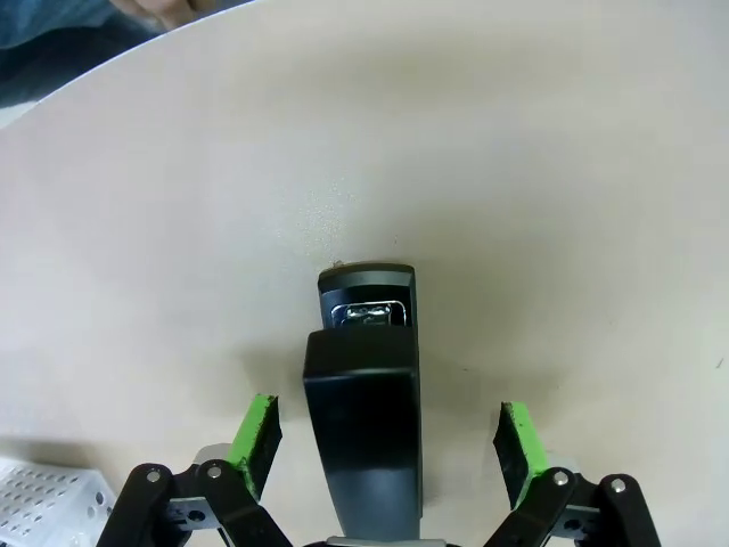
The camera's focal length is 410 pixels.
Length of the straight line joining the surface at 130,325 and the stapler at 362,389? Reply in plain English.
The actual distance between the surface at 130,325 and the stapler at 362,389 is close to 116 millimetres.
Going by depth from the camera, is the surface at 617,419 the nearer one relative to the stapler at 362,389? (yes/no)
no
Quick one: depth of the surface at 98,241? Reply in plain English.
The distance between the camera and the surface at 98,241 comes out to 145 millimetres.
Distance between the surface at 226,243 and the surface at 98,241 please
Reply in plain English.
The Euclidean distance from the surface at 226,243 to the surface at 98,241 measures 60 millimetres.
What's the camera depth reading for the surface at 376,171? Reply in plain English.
The surface at 376,171 is at a depth of 134 millimetres.
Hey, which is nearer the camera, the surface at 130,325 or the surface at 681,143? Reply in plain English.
Looking at the surface at 130,325 and the surface at 681,143, the camera sits closer to the surface at 681,143.
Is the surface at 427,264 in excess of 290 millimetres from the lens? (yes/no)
no
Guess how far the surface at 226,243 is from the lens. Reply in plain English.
Seen from the camera, the surface at 226,243 lies at a depth of 143 millimetres.
